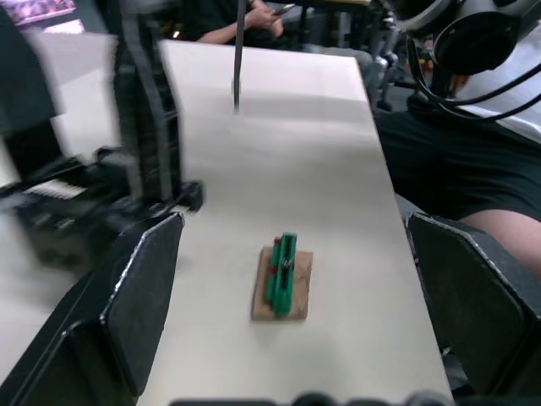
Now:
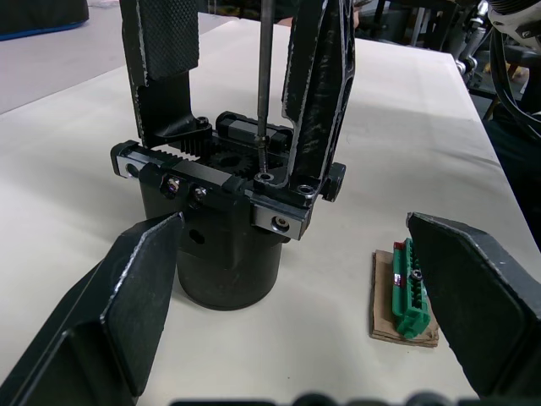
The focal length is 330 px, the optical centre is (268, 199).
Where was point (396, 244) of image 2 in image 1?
[275, 238]
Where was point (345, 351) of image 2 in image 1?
[228, 337]
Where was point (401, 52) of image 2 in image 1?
[308, 60]
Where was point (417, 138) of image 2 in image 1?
[313, 140]
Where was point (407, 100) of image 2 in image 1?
[309, 105]
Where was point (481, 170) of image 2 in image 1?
[365, 162]
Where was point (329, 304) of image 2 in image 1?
[218, 299]
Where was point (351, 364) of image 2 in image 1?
[232, 347]
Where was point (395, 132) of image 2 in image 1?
[293, 137]
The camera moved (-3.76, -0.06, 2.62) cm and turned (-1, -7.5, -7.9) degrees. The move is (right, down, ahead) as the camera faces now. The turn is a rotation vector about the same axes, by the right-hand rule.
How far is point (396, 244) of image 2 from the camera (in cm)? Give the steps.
Match in image 1: (275, 238)
Lens distortion: small
Corrected for the turn = (275, 238) rotated by (1, 7.5, 7.9) degrees = (313, 236)
Disparity in x = 313 - 396 = -83 px
Pixels from centre = 313 - 268 = 45 px
Depth = (focal length * move right - pixels from centre * move ahead) / disparity = (330 * (-3.76) - 45 * 2.62) / (-83) = (-1240.8 - 117.9) / (-83) = -1358.7 / (-83) = 16.4 cm
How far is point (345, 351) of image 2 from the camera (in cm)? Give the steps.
Match in image 1: (228, 337)
Lens distortion: small
Corrected for the turn = (228, 337) rotated by (1, 7.5, 7.9) degrees = (254, 325)
Disparity in x = 254 - 345 = -91 px
Pixels from centre = 254 - 268 = -14 px
Depth = (focal length * move right - pixels from centre * move ahead) / disparity = (330 * (-3.76) - (-14) * 2.62) / (-91) = (-1240.8 - (-36.68)) / (-91) = -1204.12 / (-91) = 13.2 cm
